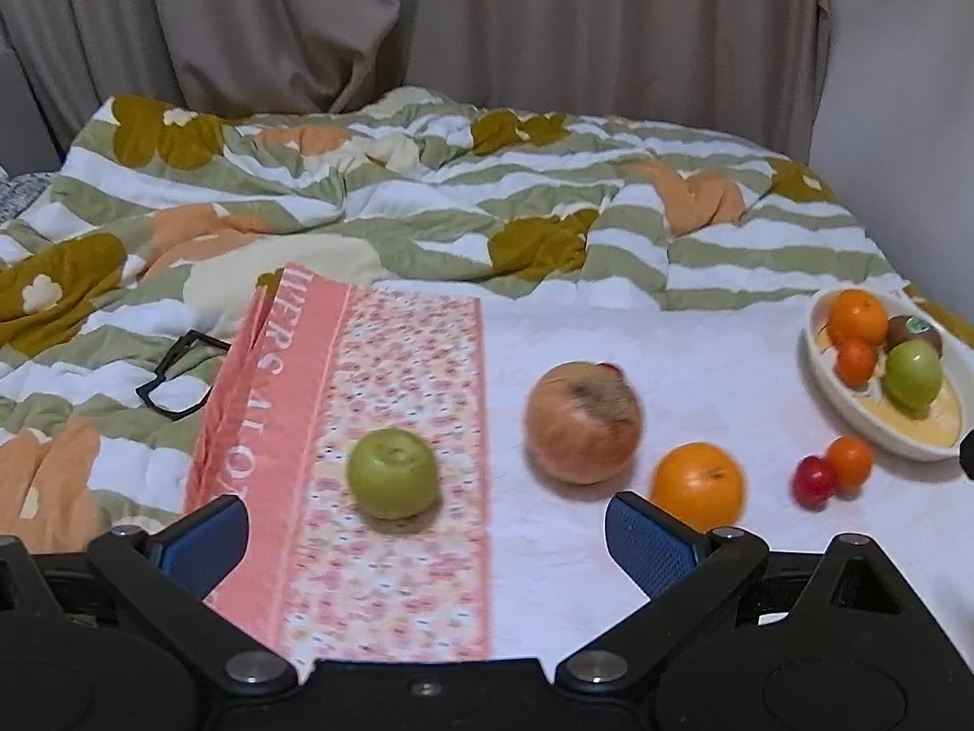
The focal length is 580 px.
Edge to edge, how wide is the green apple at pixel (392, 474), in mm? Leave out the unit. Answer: 52
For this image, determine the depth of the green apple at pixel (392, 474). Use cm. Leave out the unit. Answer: 30.5
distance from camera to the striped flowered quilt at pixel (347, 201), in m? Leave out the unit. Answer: 0.965
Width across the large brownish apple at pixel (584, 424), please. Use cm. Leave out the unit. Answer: 6.9
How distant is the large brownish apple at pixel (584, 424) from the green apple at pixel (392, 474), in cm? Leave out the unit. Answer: 10.7
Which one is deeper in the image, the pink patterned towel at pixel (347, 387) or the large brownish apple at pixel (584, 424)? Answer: pink patterned towel
